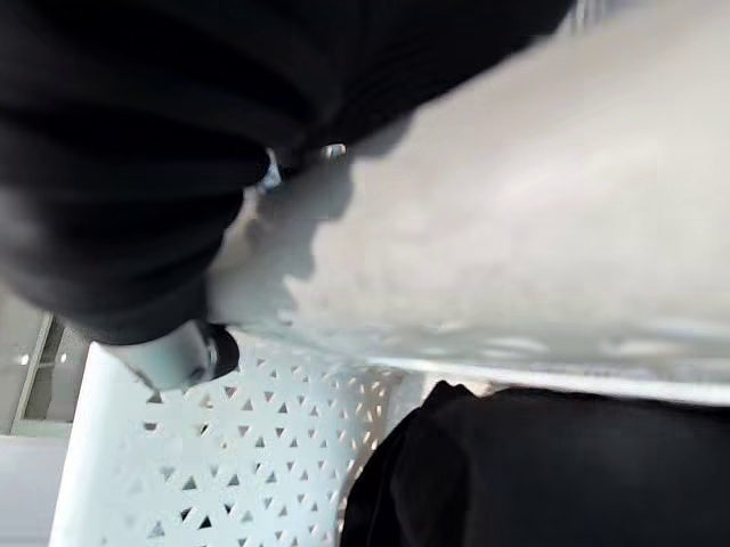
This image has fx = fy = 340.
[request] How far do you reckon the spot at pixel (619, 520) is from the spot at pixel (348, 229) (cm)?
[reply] About 7.7 centimeters apart.
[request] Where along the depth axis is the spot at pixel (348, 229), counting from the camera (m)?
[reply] 0.061 meters or so.
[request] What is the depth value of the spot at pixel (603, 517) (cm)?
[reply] Maybe 6.8 centimeters.
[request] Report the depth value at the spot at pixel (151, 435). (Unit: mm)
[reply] It's about 107 millimeters away.
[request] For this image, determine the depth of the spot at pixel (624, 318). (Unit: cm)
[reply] Close to 5.4 centimeters.
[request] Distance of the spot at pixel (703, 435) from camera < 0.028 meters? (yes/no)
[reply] no
